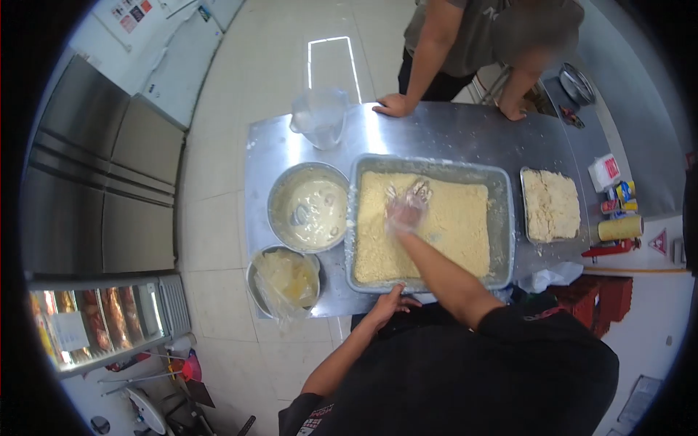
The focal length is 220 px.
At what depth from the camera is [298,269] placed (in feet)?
1.962

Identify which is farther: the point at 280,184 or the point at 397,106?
the point at 397,106

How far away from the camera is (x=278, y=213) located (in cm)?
60.4

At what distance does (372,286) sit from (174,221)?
1.985m

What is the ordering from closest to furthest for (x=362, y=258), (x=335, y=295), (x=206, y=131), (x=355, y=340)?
(x=355, y=340), (x=362, y=258), (x=335, y=295), (x=206, y=131)

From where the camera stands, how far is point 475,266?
608mm

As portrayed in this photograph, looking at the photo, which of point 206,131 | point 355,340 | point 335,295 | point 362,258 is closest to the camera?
point 355,340

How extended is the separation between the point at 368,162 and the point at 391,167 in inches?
2.56

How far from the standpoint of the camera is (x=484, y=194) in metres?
0.636

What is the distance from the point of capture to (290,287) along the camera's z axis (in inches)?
22.95

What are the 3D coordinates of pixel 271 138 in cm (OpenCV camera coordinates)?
(-32.0, -28.4, 70.0)

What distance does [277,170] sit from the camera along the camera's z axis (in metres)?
0.686

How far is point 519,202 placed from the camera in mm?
687

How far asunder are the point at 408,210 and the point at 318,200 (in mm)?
278

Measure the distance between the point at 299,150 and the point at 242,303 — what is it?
136.1 cm

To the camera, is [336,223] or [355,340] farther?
[336,223]

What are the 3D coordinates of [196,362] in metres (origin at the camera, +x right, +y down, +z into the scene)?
(-1.632, 1.409, 1.381)

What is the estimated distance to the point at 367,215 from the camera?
55.8 cm

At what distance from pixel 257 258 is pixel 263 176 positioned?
284 millimetres

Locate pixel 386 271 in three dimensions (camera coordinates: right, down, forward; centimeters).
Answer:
(6.4, 14.0, 58.0)

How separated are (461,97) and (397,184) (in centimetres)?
162.8

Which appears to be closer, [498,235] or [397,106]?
[498,235]

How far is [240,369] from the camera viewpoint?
4.897 feet
